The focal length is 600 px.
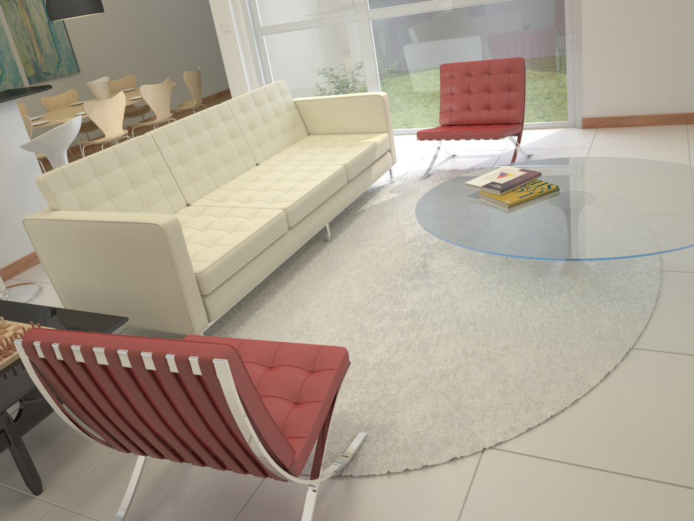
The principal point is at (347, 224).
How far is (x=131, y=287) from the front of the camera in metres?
2.88

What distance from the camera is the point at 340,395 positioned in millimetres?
2474

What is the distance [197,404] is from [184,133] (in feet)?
8.59

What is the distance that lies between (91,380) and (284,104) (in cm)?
347

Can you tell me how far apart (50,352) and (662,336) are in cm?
229

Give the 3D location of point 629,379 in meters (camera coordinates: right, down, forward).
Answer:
(1.08, 0.59, 2.29)

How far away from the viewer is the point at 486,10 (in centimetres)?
546

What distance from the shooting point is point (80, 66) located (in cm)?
843

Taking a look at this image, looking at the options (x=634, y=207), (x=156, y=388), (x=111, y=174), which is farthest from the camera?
(x=111, y=174)

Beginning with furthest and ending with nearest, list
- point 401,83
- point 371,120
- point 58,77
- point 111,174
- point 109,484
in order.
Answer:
point 58,77, point 401,83, point 371,120, point 111,174, point 109,484

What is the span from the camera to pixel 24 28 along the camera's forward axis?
766 cm

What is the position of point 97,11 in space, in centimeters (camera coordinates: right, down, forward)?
(-280, -239, 673)

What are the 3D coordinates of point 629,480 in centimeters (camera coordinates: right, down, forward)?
(88, 80, 187)

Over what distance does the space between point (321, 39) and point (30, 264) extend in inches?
140

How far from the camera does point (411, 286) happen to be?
10.6 ft

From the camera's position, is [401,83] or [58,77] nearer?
[401,83]

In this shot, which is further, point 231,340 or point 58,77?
point 58,77

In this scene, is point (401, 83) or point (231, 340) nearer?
point (231, 340)

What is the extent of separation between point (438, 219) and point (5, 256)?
321cm

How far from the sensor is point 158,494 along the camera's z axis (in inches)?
84.5

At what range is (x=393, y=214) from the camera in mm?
4253

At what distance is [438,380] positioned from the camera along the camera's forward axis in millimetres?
2461

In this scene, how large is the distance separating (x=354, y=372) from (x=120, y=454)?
0.99 meters
